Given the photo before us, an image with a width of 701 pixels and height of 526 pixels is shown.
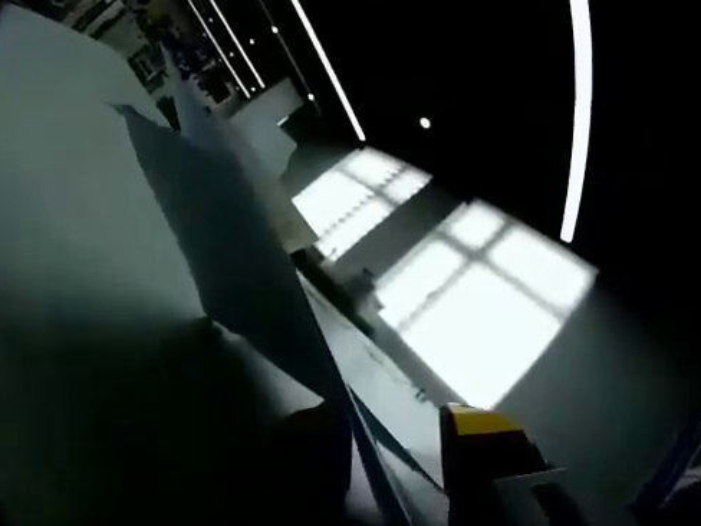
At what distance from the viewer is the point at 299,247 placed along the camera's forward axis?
0.890m

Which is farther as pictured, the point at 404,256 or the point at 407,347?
the point at 404,256

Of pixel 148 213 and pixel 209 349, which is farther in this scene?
pixel 148 213

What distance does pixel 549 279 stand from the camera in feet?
8.188

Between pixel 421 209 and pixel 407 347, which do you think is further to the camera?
pixel 421 209

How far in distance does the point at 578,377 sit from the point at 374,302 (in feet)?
6.424

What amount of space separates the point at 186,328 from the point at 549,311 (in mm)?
2918

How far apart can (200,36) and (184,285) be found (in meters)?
8.661

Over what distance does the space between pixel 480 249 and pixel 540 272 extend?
2.296ft

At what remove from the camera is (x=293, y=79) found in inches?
201.06

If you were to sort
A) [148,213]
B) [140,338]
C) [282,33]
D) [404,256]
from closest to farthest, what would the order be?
[140,338]
[148,213]
[404,256]
[282,33]

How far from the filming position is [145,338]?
5.30 inches

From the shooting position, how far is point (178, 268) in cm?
24.1

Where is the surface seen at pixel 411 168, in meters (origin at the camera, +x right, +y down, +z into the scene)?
(0.859, -1.362, 4.174)

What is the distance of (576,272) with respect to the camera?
7.877 ft

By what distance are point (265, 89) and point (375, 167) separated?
280.4cm

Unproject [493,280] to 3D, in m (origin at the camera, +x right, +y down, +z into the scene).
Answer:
(1.399, 0.177, 2.749)

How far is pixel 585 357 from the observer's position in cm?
194.7

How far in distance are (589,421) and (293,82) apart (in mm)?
6705

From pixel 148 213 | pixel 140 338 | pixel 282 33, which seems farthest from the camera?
pixel 282 33

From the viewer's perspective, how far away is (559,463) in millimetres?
1565

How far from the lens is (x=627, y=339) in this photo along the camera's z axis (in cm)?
181.2

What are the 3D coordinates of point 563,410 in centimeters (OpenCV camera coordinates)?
(169.7, 122.2, 180.4)
